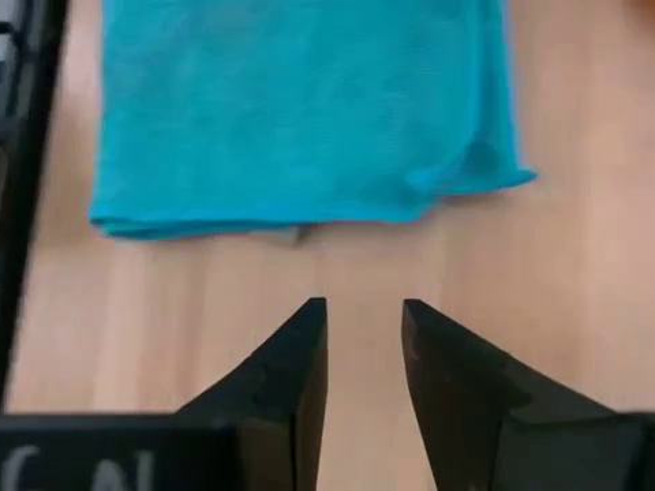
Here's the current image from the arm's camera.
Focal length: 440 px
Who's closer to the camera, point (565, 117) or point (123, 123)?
point (565, 117)

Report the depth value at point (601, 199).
150 mm

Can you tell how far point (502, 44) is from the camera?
153 mm

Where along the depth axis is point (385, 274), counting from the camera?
166 mm

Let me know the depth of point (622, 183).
149 mm

